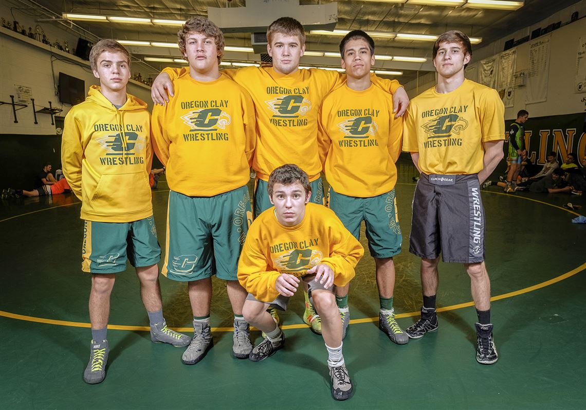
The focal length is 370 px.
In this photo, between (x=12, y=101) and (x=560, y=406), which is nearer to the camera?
(x=560, y=406)

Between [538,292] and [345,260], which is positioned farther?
[538,292]

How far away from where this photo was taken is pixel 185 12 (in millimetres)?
12570

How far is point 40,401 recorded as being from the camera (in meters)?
2.24

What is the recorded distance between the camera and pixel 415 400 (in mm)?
2197

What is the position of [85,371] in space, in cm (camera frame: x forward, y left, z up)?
(249, 138, -110)

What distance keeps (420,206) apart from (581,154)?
11466mm

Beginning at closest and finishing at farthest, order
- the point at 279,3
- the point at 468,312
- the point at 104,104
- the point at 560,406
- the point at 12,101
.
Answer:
the point at 560,406
the point at 104,104
the point at 468,312
the point at 279,3
the point at 12,101

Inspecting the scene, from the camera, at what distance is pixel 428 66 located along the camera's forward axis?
1752 centimetres

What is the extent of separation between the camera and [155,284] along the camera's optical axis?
2885 millimetres

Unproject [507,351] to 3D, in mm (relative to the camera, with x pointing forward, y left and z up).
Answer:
(2713, -1549, -1056)

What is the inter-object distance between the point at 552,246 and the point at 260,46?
8.51 m

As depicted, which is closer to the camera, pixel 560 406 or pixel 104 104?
pixel 560 406

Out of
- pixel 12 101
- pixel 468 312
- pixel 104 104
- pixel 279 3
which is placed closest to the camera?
pixel 104 104

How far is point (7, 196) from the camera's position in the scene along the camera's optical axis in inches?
415

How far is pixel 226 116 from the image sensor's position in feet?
8.53

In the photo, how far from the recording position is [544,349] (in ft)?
8.86

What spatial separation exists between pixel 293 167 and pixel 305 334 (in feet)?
4.88

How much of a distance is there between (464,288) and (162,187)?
1087 cm

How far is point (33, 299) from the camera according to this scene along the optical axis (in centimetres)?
375

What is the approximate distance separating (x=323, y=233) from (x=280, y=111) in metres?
0.99

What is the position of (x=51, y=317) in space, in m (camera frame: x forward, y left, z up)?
(3.38, 2.18, -1.01)

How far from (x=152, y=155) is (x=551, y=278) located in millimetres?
4216
